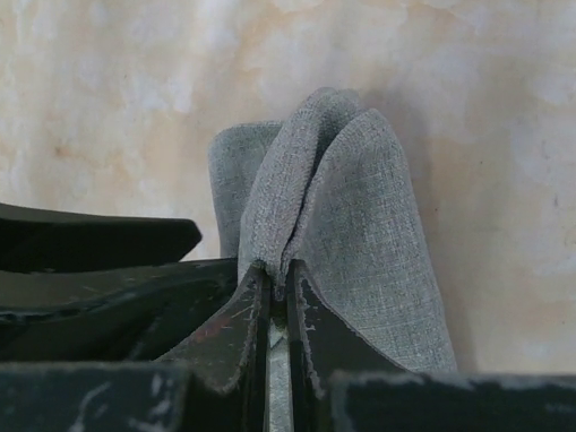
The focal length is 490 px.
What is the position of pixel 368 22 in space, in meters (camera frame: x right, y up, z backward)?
(0.032, 0.076, -0.189)

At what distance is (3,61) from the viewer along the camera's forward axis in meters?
0.327

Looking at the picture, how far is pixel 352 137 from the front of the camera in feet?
0.505

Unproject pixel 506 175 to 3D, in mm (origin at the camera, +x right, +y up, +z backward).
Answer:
(75, 14, -165)

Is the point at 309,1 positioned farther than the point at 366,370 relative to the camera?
Yes

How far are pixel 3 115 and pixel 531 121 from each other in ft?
1.063

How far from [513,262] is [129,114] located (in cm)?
20.3

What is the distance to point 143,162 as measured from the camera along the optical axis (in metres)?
0.260

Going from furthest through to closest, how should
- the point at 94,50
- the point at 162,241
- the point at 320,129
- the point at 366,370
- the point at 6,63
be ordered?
the point at 6,63 > the point at 94,50 > the point at 162,241 > the point at 320,129 > the point at 366,370

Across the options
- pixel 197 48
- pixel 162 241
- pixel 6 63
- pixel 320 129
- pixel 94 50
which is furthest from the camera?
pixel 6 63

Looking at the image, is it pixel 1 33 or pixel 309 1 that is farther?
pixel 1 33

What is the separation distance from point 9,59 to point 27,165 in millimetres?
74

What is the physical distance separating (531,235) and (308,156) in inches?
3.16

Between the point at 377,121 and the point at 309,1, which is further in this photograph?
the point at 309,1

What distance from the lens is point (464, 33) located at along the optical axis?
17.0 cm

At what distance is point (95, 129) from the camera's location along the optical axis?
279 millimetres

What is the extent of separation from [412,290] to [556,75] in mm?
85

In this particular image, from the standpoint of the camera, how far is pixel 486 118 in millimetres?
168

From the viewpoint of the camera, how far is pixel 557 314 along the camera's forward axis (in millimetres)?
159

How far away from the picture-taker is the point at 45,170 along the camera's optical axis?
1.007ft

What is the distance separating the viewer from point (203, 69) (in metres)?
0.235

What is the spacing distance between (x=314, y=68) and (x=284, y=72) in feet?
0.048

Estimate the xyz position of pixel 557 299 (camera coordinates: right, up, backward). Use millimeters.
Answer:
(88, -27, -159)
